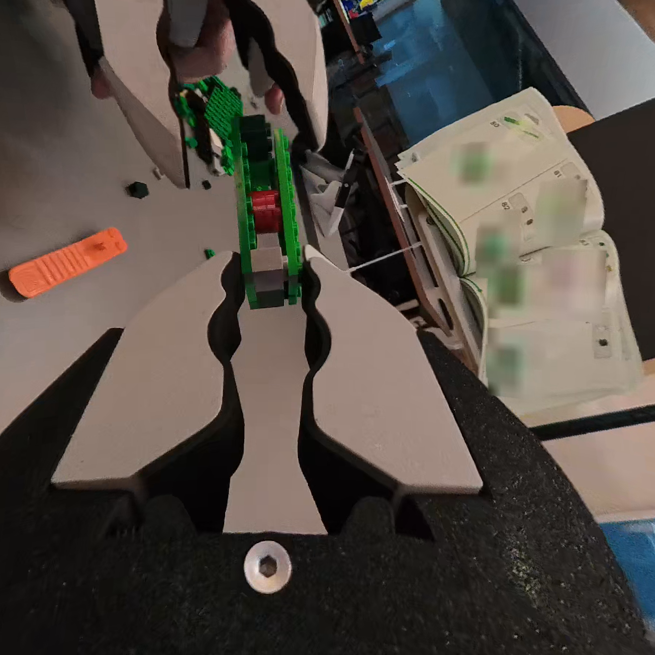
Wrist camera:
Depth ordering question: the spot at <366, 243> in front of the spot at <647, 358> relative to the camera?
Nope
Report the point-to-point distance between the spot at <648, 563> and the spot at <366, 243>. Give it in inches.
Around 129.2 inches
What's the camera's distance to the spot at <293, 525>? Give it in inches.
Around 12.6 inches
